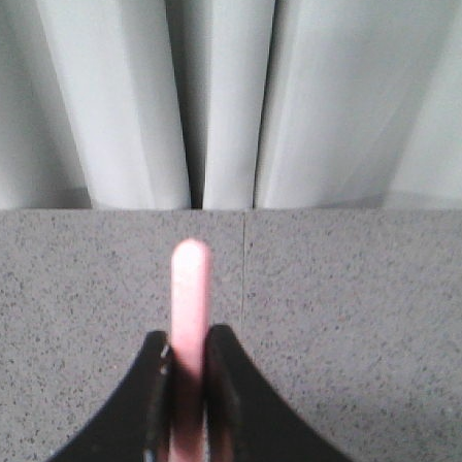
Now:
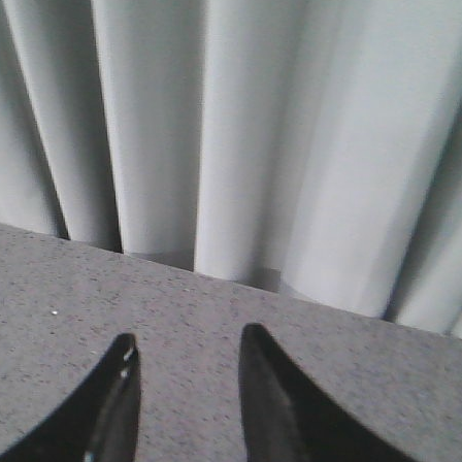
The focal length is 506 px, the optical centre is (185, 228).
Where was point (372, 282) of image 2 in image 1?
[152, 170]
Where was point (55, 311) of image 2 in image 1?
out of view
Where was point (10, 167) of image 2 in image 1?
out of view
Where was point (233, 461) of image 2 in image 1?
[11, 402]
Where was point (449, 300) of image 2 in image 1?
[231, 170]
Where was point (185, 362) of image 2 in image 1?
out of view
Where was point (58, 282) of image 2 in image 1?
out of view
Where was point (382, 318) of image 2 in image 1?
[182, 208]
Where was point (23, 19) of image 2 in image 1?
out of view
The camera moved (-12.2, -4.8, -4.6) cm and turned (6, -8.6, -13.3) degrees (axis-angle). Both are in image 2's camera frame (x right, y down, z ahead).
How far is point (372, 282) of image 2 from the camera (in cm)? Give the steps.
Same point in image 1: (152, 170)
Lens distortion: small
With the camera's turn undone = (152, 170) rotated by (-6, 8.6, 13.3) degrees = (236, 226)
Parallax in x = 236 - 372 = -136 px
Pixels from centre = 236 - 185 = 51 px
Depth = (focal length * move right - pixels from centre * move ahead) / parallax = (506 * (-12.2) - 51 * (-4.6)) / (-136) = (-6173.2 - (-234.6)) / (-136) = -5938.6 / (-136) = 43.7 cm
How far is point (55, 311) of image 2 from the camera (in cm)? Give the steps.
Same point in image 1: out of view, so can't triangulate
Depth by eye ≈ 47.7 cm
